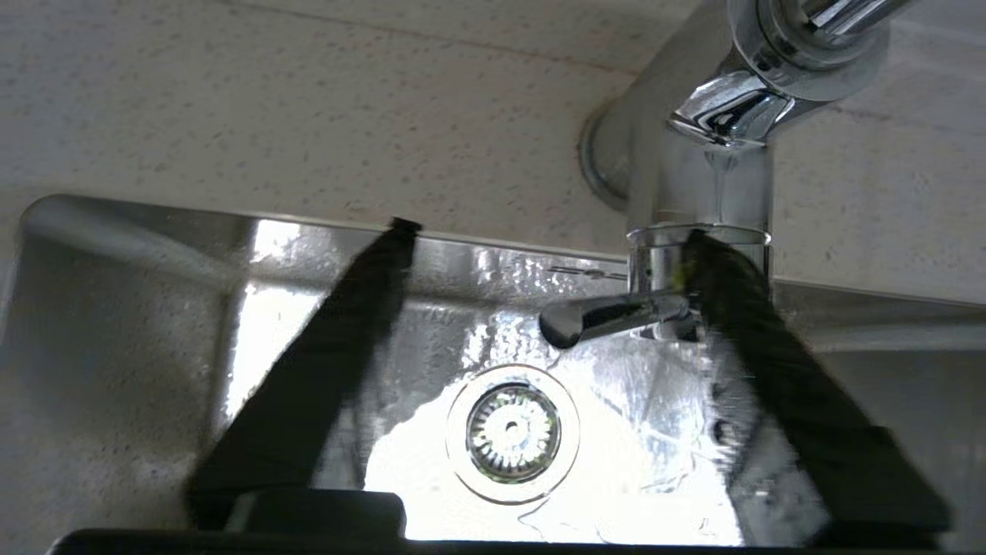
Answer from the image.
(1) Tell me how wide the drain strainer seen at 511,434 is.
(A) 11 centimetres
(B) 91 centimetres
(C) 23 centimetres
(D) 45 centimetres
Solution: A
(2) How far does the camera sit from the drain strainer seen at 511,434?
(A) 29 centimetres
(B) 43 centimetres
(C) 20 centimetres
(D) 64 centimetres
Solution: B
